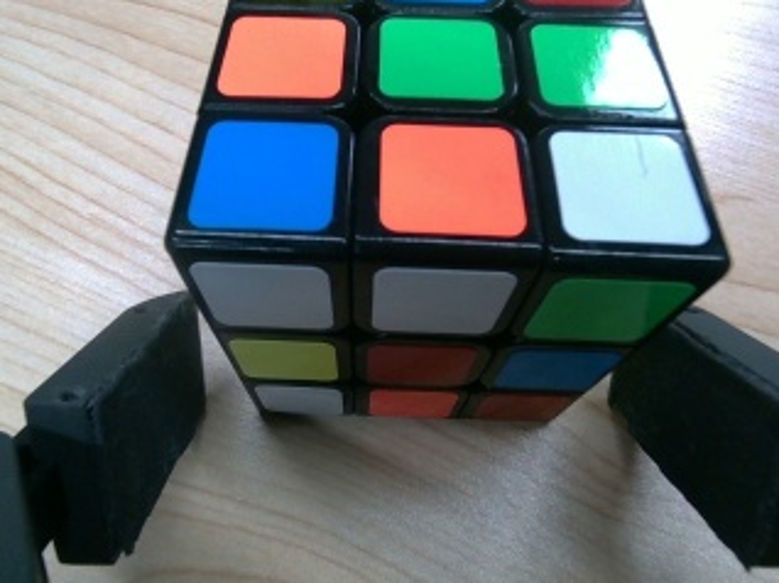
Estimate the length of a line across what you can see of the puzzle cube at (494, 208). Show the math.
True span ≈ 5.0 cm
Opposite edges: (175, 208), (711, 208)
Apparent span = 711 - 175 = 536 px
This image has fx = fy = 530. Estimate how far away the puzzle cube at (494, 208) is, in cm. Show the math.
Depth = focal length × true span / apparent span = 530 × 5.0 / 536 = 4.9 cm
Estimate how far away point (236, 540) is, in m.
0.091
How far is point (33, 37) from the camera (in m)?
0.156
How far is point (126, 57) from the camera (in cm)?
15.2
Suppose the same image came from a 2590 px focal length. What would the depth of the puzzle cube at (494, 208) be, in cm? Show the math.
Depth = focal length × true span / apparent span = 2590 × 5.0 / 536 = 24.2 cm
